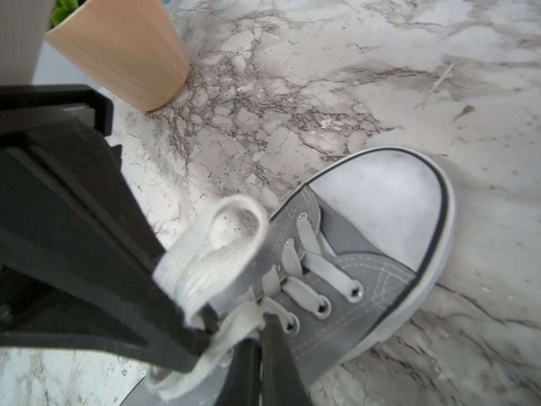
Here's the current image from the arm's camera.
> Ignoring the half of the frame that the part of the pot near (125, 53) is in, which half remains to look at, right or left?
Right.
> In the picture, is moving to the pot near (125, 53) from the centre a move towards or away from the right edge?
Away from.
